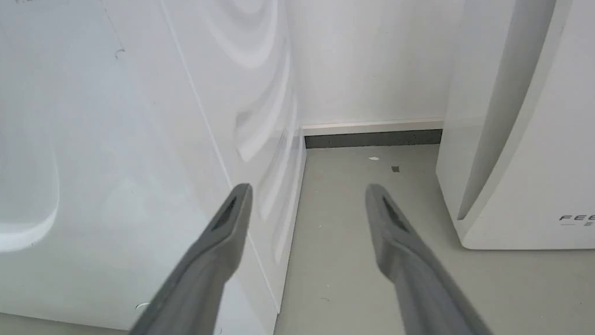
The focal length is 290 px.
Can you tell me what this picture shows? Two dark gripper fingers point toward a gap between two large white objects standing on a greyish floor, with a pale wall behind them.
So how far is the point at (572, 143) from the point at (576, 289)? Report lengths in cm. It comes to 26.0 centimetres.
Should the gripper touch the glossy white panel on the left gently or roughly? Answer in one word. Gently
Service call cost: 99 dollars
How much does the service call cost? The service call costs 99 dollars.
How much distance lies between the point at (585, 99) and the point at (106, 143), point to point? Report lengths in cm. roughly 43.5 centimetres
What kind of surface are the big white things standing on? They are standing on a plain, greyish floor.
